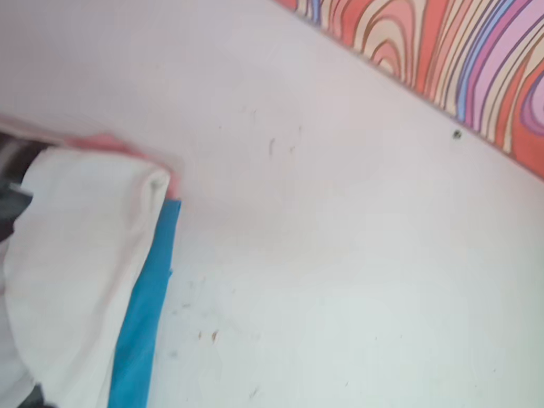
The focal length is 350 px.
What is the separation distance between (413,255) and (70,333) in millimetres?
366

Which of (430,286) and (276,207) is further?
(430,286)

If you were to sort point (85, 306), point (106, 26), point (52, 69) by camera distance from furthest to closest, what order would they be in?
1. point (106, 26)
2. point (52, 69)
3. point (85, 306)

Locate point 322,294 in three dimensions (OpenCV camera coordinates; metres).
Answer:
(0.055, 0.089, 0.360)

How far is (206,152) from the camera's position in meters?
0.37

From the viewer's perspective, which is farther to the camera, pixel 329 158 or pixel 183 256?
pixel 329 158

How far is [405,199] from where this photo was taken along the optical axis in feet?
1.50

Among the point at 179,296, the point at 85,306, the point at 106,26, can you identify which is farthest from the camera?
the point at 106,26

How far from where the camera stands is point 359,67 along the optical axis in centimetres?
51.8

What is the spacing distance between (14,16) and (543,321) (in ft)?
2.35

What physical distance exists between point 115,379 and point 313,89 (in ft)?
1.22

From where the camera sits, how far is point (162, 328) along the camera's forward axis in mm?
293

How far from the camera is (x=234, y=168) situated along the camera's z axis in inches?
14.89

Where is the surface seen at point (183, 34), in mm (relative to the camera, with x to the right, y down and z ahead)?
(-95, -173, 418)

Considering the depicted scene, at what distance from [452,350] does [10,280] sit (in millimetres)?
430

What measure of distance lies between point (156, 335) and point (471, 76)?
1.837 feet

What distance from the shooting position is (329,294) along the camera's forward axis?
0.36 m

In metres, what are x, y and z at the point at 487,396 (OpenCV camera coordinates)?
(0.261, 0.218, 0.388)

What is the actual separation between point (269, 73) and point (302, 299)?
259 millimetres

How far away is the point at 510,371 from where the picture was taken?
41.7 cm

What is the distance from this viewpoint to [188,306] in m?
0.31

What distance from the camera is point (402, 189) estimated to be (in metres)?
0.46
